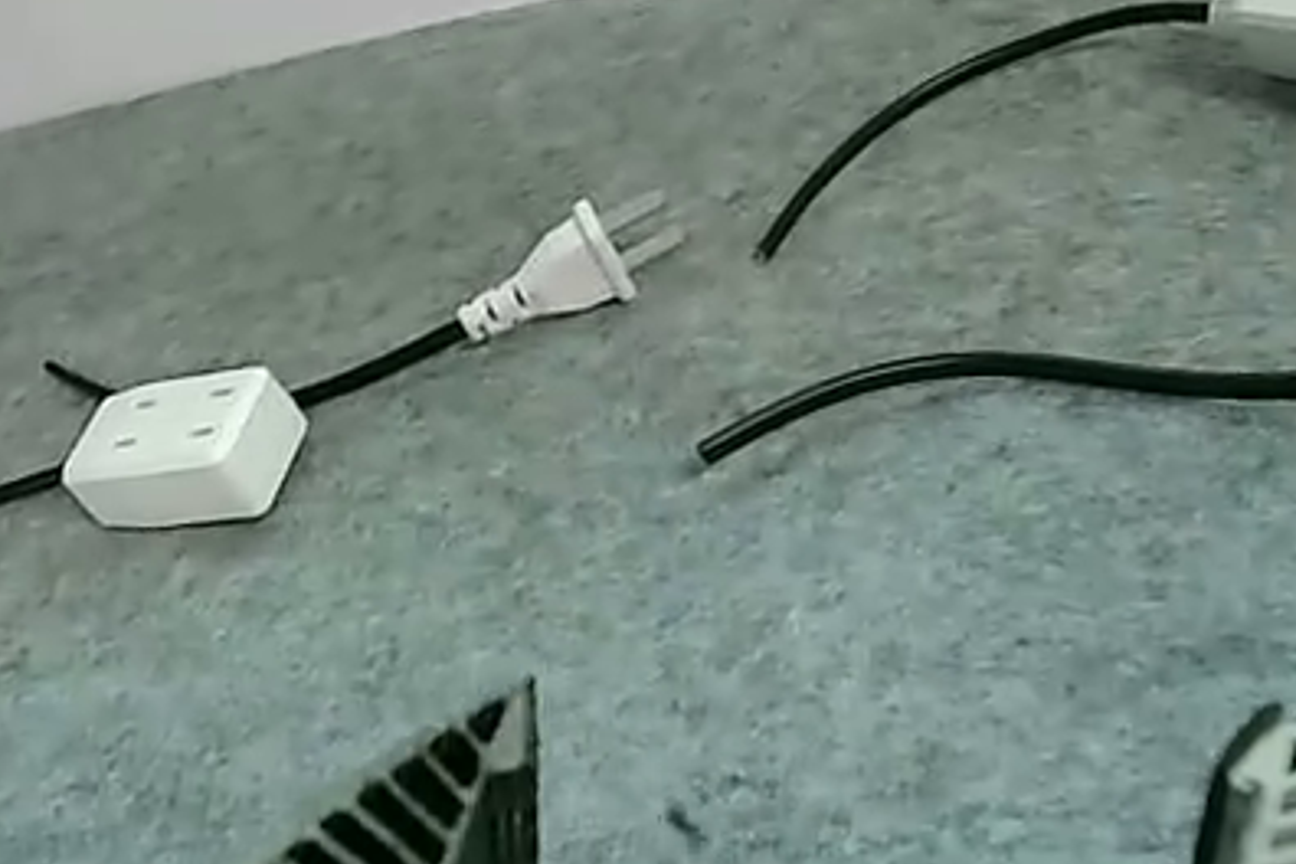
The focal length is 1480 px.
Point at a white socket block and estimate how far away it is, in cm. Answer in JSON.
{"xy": [198, 450], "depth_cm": 29.1}
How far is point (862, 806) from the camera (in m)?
0.224
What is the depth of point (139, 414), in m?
0.309
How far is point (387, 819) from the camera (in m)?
0.113
